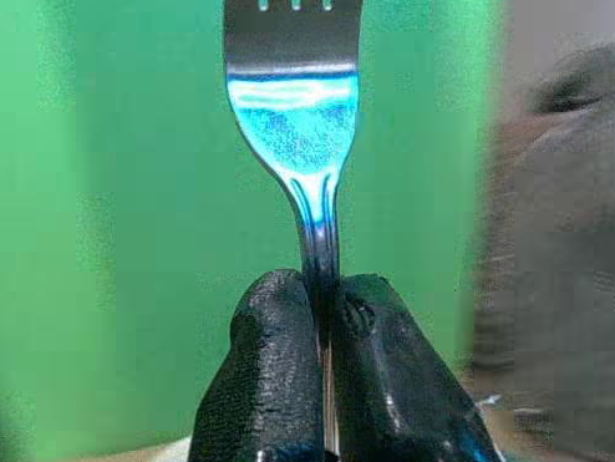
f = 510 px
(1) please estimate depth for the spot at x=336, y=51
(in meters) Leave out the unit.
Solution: 0.111
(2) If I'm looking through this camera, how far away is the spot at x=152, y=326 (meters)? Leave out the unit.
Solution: 0.334
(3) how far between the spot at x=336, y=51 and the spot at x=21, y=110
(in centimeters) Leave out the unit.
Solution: 23.8
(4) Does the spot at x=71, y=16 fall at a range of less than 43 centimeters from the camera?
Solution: yep
